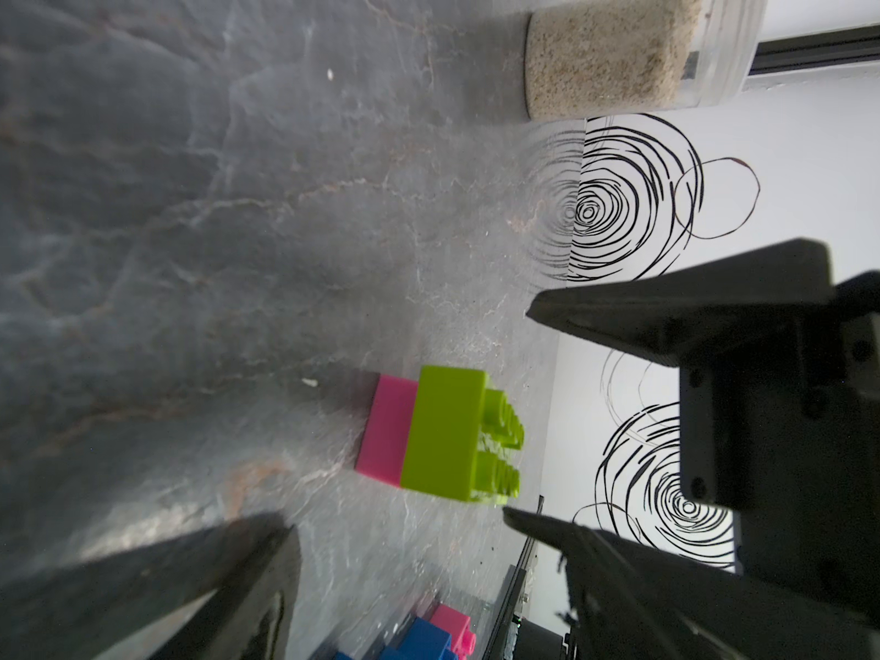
[request] Operator question: is the jar to the gripper's left in this view?
[reply] no
[request] Along the gripper frame's vertical axis, how far is the jar from where the gripper points?
[reply] up by 12.7 centimeters
